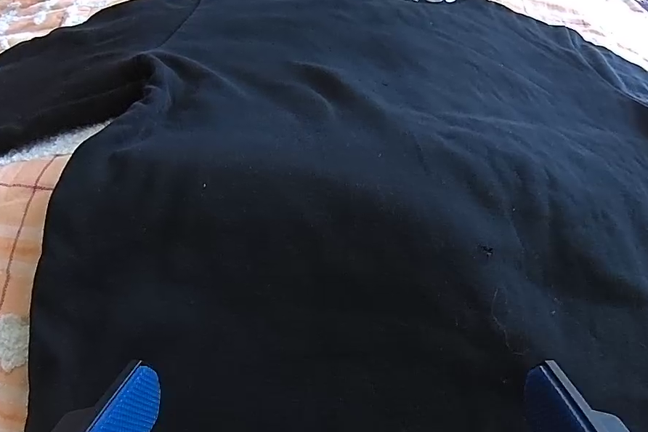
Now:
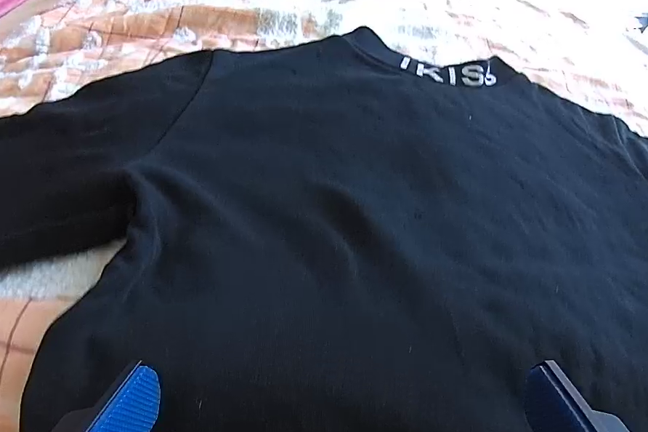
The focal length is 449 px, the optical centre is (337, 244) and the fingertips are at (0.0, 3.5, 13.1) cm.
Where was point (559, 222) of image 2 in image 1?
[513, 95]
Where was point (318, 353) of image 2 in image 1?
[301, 157]
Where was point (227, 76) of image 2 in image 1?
out of view
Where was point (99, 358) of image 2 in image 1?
[119, 164]
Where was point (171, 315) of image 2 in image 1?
[180, 137]
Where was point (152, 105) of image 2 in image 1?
[157, 19]
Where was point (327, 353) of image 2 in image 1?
[308, 156]
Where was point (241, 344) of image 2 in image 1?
[237, 151]
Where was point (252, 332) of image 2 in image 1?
[246, 145]
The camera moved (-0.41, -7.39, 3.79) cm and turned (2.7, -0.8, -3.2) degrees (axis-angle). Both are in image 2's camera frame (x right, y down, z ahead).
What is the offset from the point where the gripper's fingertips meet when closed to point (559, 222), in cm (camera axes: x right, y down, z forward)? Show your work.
Same point in image 1: (513, 95)
Lens distortion: too large to triangulate
Depth: about 26.1 cm
Right of the camera: about 14.1 cm
Down from the camera: about -1.4 cm
From the fingertips = (right, down, depth) - fingertips = (14.1, -1.4, 26.1) - (0.0, 3.5, 13.1) = (14.1, -4.9, 13.0) cm
Between the fingers? no
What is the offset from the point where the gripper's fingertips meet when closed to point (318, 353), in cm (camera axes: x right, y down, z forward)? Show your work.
Same point in image 1: (301, 157)
Lens distortion: small
Corrected for the turn = (301, 157) rotated by (-2.7, 0.8, 3.2) degrees = (312, 177)
Parallax in y = 177 - 353 = -176 px
Pixels from centre = 177 - 244 = -67 px
Depth = (focal length * move down - pixels from centre * move ahead) / parallax = (449 * (-7.39) - (-67) * 3.79) / (-176) = (-3318.11 - (-253.93)) / (-176) = -3064.18 / (-176) = 17.4 cm
Right of the camera = (x - centre x) * depth / focal length = (318 - 337) * 17.4 / 449 = -0.7 cm
Down from the camera = (y - centre y) * depth / focal length = (353 - 244) * 17.4 / 449 = 4.2 cm
From the fingertips = (right, down, depth) - fingertips = (-0.7, 4.2, 17.4) - (0.0, 3.5, 13.1) = (-0.7, 0.7, 4.3) cm
Between the fingers? no
